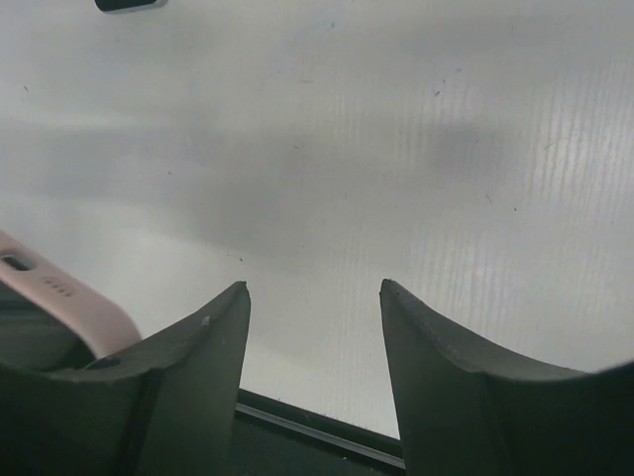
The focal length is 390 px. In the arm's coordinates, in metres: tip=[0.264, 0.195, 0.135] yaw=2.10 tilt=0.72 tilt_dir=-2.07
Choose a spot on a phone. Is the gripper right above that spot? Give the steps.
Phone: pixel (30, 277)
Going straight down, the gripper lands at: (393, 221)
Gap right in the picture ≈ -0.039 m
Gap up in the picture ≈ 0.026 m, ignoring height (the point only appears below the landing spot because of the viewpoint)
Picture right, in the arm's axes = (cos(yaw), sin(yaw)) = (cos(2.10), sin(2.10)) = (-0.505, 0.863)
Picture up, in the arm's axes = (-sin(yaw), cos(yaw)) = (-0.863, -0.505)
Move = gap right × picture right + gap up × picture up = -0.039 × (-0.505, 0.863) + 0.026 × (-0.863, -0.505) = (-0.003, -0.047) m
Target = tip + move = (0.264, 0.195) + (-0.003, -0.047) = (0.261, 0.148) m
Distance to move = √((-0.003)² + (-0.047)²) = 0.047 m
Lined up (within 0.02 m)? 0.047 ≥ 0.02, so no
